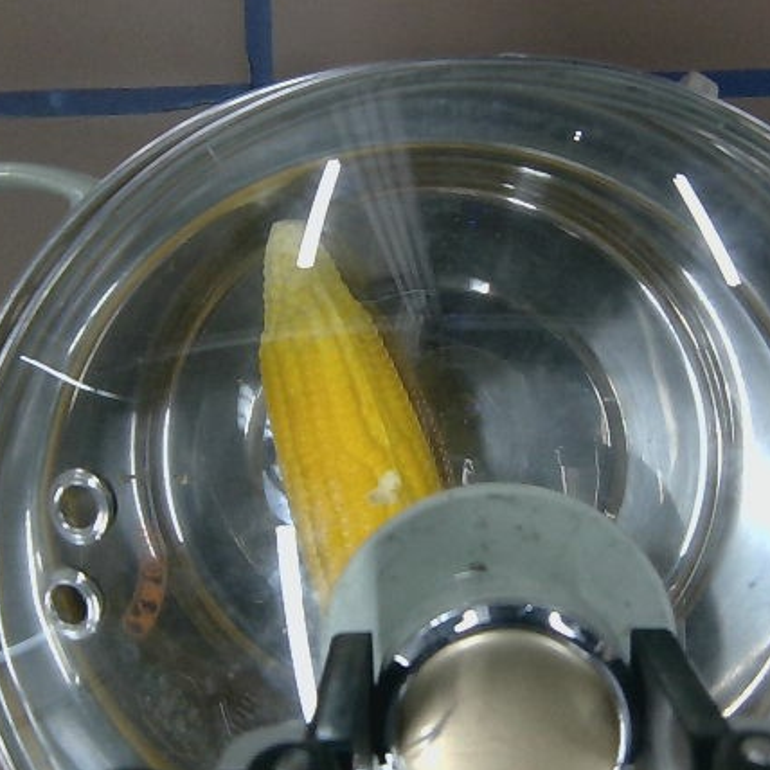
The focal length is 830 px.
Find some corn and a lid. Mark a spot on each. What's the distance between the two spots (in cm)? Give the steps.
Corn: at (357, 463), depth ≈ 24.6 cm
Lid: at (576, 283), depth ≈ 26.4 cm
Gap across the image ≈ 8.7 cm
Depth gap = 26.4 - 24.6 = 1.8 cm
Distance = √(gap across the image² + depth gap²) = √(8.7² + 1.8²) = 8.9 cm
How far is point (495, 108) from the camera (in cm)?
19.6
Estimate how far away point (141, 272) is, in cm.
21.1
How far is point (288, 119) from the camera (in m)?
0.197
